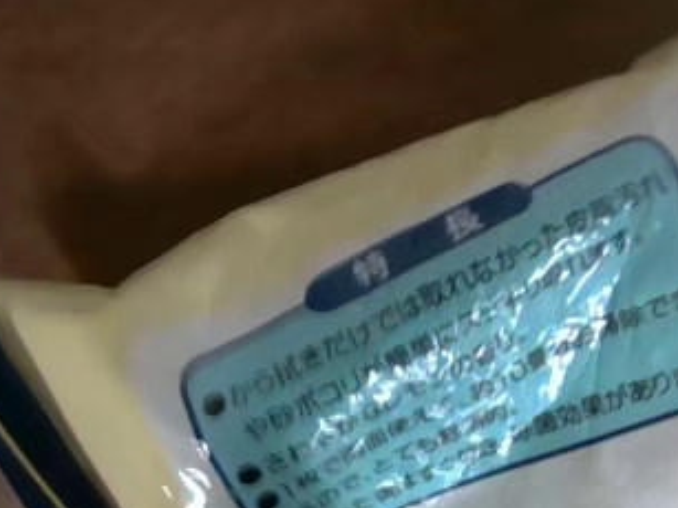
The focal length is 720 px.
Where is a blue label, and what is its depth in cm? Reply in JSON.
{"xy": [511, 334], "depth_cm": 8.1}
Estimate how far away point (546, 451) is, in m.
0.084
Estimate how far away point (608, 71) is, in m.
0.108
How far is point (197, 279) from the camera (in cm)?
8.0
